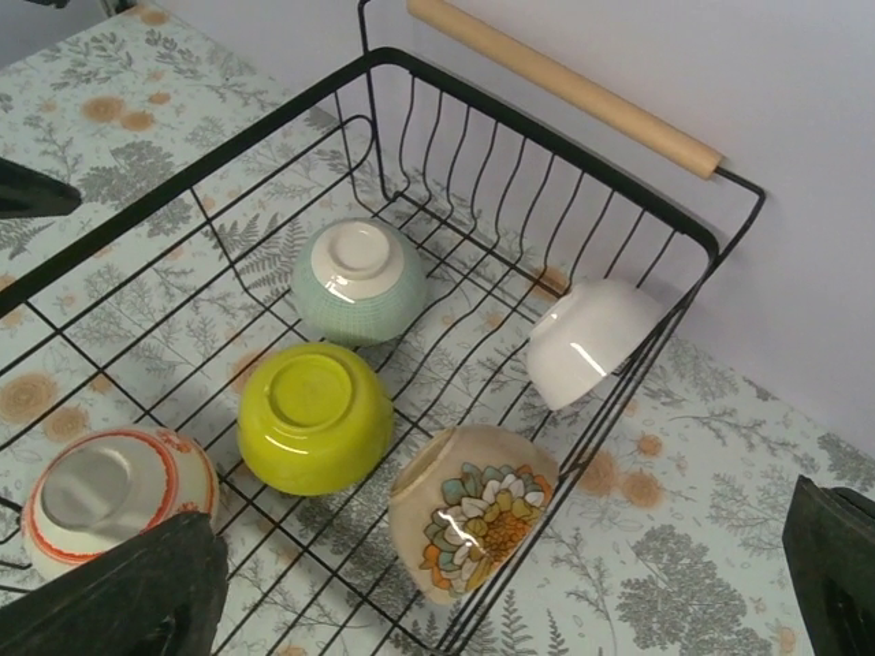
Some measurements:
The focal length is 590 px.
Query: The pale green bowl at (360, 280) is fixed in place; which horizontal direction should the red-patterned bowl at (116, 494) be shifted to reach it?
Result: right
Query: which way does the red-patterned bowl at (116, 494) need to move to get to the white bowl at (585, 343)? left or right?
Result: right
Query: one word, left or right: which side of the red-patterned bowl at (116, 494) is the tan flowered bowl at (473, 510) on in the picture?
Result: right
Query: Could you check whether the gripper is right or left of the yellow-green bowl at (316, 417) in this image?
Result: right
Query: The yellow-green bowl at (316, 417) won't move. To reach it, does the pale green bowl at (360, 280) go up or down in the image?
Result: down
